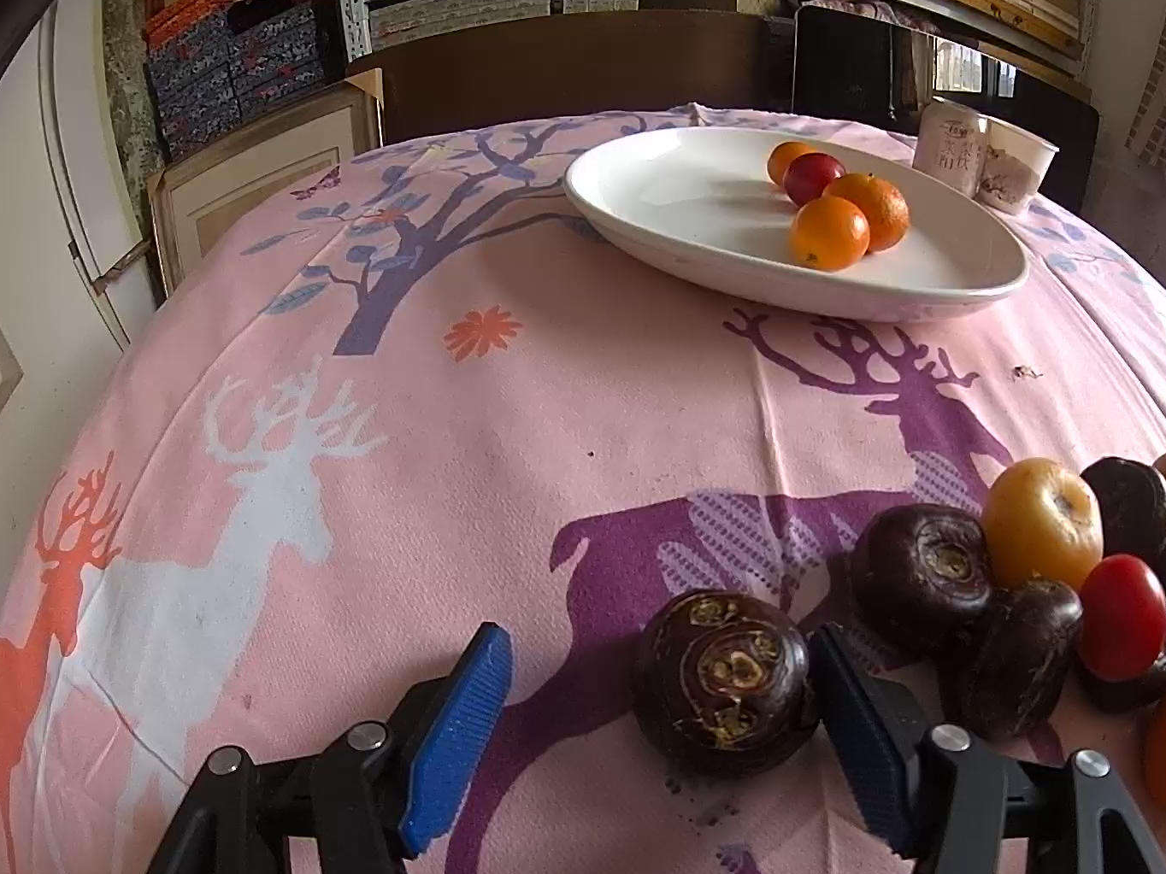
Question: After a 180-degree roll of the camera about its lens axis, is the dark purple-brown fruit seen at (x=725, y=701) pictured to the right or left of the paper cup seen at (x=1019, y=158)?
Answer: Right

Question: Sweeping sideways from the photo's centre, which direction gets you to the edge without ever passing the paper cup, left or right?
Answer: Left

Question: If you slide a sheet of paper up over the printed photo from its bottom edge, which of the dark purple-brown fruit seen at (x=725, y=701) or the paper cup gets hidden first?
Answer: The dark purple-brown fruit

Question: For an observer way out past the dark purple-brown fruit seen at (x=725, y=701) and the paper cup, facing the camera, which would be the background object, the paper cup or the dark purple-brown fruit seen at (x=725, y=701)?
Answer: The dark purple-brown fruit

